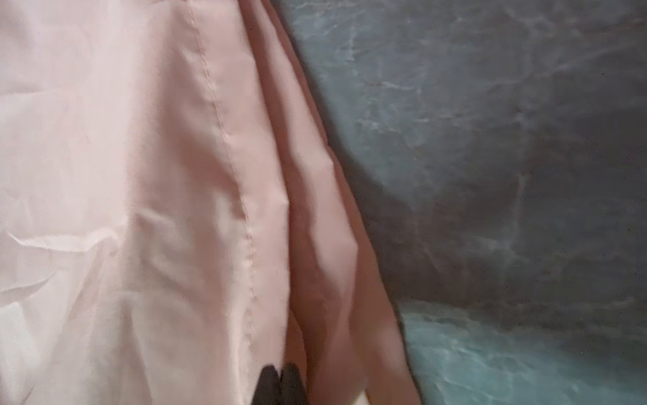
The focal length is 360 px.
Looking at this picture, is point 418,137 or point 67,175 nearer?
point 418,137

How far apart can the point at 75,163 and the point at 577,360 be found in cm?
19.8

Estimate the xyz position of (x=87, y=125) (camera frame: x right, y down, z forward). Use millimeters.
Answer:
(-106, -33, 146)

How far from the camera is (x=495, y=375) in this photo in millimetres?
124

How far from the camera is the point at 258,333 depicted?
134 millimetres

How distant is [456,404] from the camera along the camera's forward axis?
12.8cm

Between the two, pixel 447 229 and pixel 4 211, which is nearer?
pixel 447 229

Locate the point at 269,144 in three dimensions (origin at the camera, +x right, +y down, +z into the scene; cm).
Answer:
(-2.1, -2.1, 13.1)

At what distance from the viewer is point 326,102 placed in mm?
134

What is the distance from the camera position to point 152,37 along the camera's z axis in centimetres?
13.0

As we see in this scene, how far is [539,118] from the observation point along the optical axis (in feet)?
0.39

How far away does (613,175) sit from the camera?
4.53 inches

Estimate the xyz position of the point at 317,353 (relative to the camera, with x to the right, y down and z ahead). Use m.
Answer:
(-0.003, 0.049, 0.128)

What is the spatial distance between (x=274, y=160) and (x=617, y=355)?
0.378 feet

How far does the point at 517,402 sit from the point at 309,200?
0.286ft

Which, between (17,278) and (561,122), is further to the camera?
(17,278)

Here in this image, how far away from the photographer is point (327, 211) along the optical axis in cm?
13.1

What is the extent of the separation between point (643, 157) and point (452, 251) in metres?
0.06

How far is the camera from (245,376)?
0.14 m

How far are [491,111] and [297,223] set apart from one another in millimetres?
72

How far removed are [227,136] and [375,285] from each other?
0.245ft
